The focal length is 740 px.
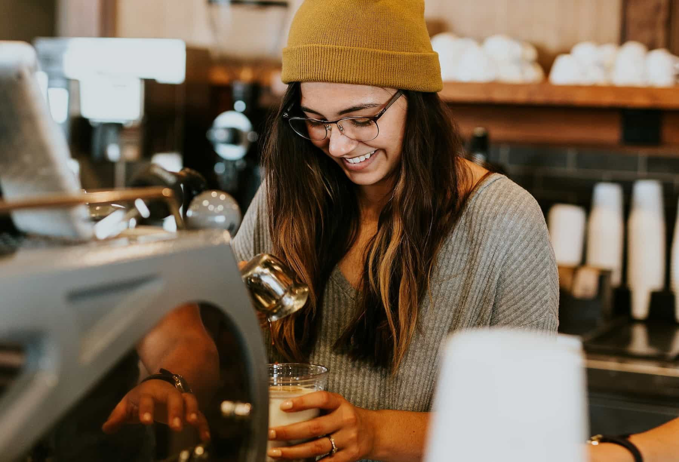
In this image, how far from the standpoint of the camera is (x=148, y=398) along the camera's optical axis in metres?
0.76

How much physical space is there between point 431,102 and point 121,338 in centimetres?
86

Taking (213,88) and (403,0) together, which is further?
(213,88)

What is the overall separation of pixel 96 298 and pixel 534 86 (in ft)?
7.15

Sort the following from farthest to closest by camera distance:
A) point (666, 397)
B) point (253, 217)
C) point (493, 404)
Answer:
point (666, 397), point (253, 217), point (493, 404)

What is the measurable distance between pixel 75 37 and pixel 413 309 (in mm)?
2382

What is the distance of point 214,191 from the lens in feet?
3.13

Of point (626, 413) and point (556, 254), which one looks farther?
point (556, 254)

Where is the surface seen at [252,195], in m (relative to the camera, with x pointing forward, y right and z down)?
(2.72, -0.32, -0.13)

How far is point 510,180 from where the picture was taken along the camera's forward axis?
4.26ft

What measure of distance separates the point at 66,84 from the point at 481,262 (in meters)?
1.95

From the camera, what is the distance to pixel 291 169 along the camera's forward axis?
1331 mm

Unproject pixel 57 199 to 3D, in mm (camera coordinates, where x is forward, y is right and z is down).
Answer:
(506, -192, -21)

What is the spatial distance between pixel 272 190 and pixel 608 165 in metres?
1.75

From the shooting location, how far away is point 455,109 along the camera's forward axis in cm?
269

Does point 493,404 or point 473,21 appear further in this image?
point 473,21

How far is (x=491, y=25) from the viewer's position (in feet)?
8.64

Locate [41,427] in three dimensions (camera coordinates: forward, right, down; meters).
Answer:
(0.45, -0.18, 0.12)

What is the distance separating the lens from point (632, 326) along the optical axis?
7.89 feet

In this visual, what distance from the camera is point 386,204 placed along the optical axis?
50.5 inches

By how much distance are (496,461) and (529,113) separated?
7.70 feet

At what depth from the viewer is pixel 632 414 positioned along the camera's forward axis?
2.05 m

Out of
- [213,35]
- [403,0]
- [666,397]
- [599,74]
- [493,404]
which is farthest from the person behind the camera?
[213,35]
